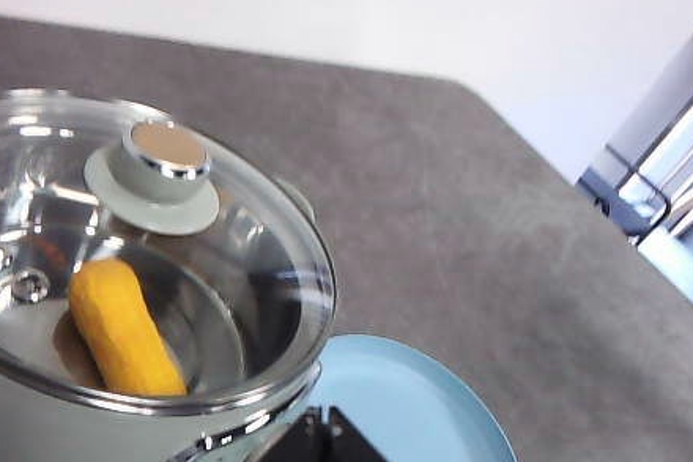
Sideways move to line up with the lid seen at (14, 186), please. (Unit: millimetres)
left by 182 millimetres
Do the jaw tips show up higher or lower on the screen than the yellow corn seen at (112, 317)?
lower
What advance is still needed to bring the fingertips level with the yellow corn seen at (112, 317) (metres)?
0.252 metres
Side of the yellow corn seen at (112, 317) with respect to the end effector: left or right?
left
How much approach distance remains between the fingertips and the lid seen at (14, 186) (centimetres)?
30.4 centimetres
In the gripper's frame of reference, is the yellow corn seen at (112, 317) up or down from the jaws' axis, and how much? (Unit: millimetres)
down by 84 millimetres
